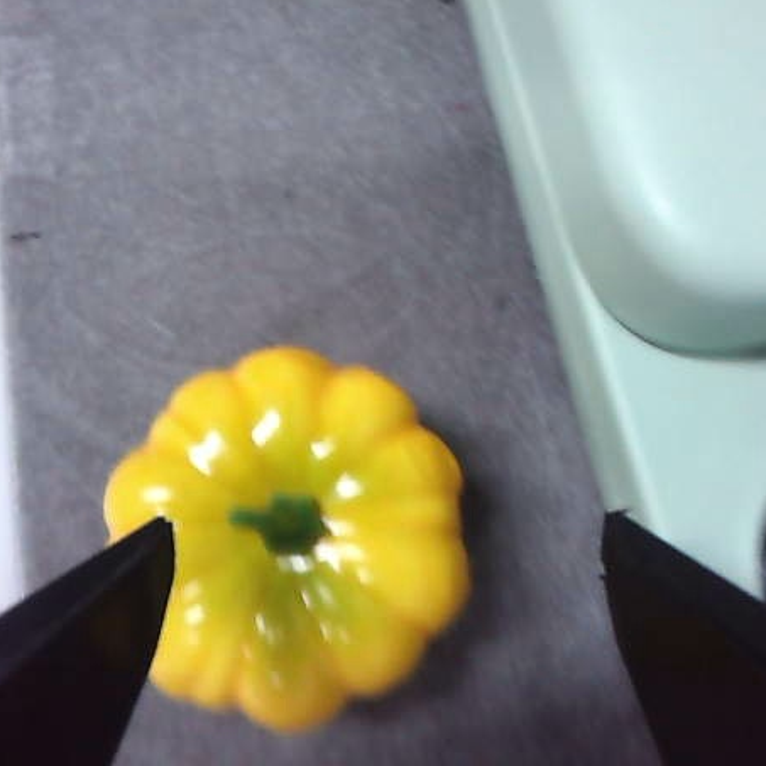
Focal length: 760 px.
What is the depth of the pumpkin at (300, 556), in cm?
15.9
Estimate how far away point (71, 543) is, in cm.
20.2
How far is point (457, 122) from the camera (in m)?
0.25
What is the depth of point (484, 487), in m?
0.21
